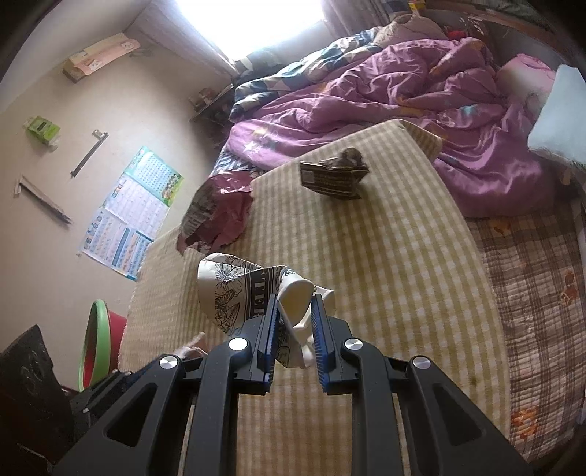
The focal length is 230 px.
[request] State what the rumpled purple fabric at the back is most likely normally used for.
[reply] Keeping someone warm in bed
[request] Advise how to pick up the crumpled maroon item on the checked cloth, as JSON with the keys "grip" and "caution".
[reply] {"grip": "pinch it gently across its crumpled middle", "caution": "it looks light and flimsy, so use low force and avoid snagging the cloth"}
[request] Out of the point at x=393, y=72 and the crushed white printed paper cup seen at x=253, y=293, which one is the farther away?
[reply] the point at x=393, y=72
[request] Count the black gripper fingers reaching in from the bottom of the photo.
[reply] Two fingers
